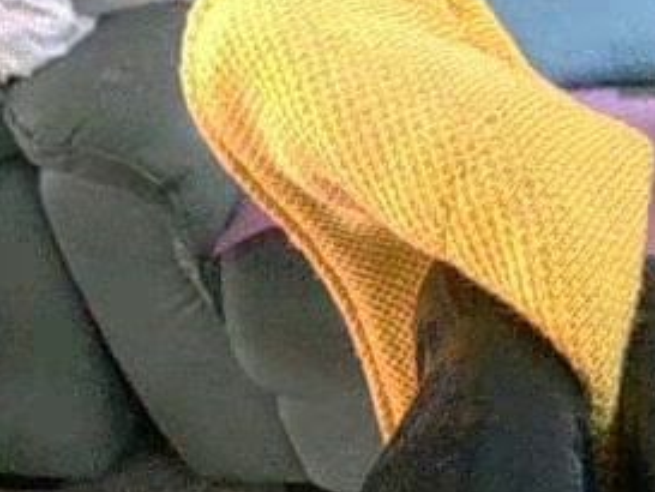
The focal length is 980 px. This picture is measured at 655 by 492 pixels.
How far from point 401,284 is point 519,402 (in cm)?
3.4

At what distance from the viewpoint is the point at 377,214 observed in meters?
0.087

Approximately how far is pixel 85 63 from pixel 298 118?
926 millimetres

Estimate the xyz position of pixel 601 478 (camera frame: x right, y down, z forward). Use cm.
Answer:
(1.9, 1.6, 6.5)

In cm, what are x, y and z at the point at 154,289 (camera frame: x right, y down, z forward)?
(-18.4, 4.8, 111.6)

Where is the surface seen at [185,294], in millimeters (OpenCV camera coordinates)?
(-150, 53, 1105)

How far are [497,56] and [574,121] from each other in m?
0.020

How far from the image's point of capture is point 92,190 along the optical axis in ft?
3.499

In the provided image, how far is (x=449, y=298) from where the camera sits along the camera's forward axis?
7.9 cm

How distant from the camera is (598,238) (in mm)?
73

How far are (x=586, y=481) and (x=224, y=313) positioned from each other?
104.3cm

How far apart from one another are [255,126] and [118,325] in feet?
3.568

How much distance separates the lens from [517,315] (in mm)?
72

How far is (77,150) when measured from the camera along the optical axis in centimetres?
98.5

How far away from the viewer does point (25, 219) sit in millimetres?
1134

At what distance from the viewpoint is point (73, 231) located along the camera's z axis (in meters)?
1.119

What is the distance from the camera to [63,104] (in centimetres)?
95.8
